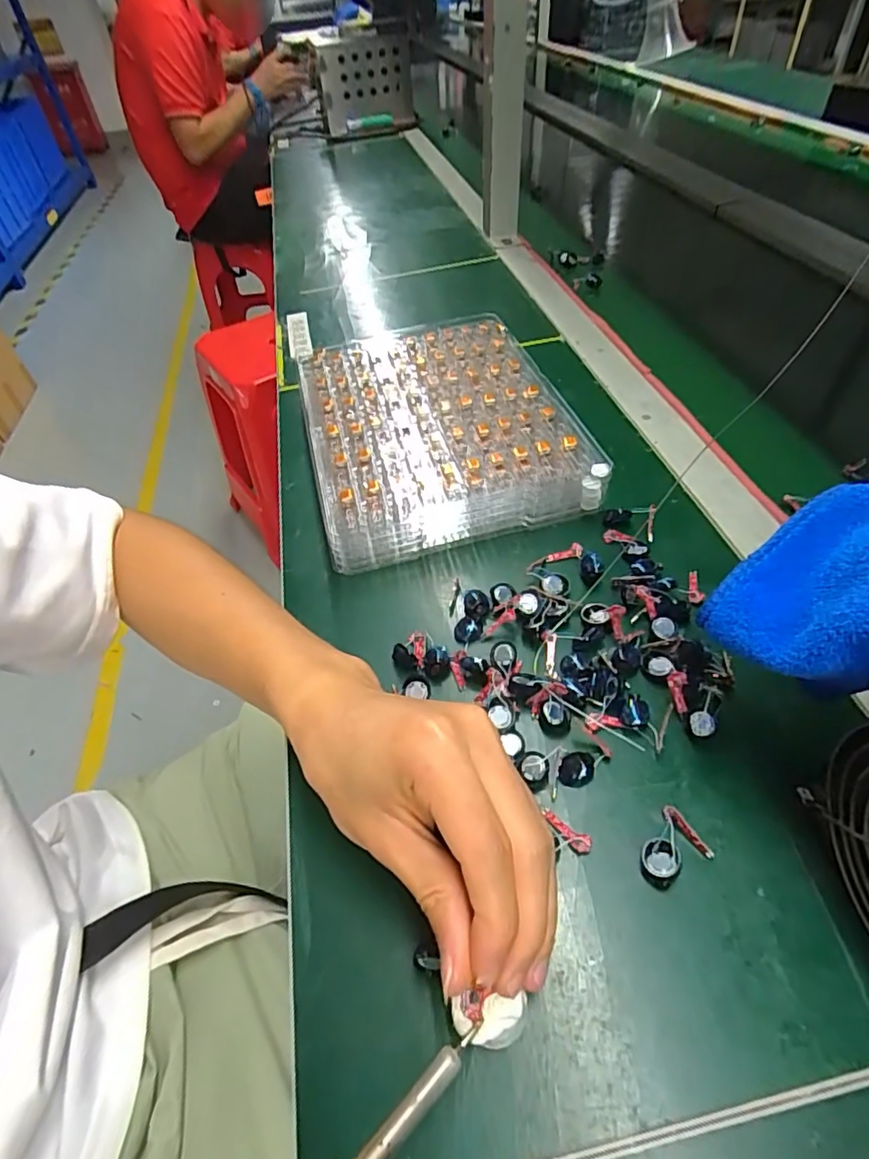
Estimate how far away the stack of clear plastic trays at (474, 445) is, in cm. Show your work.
Opposite edges: (324, 531), (610, 460)
Real span ≈ 24.6 cm
Span in pixels = √((610 - 324)² + (531 - 460)²) = 295 px
Focal length ≈ 560 px
Depth = focal length × real span / span in pixels = 560 × 24.6 / 295 = 46.7 cm
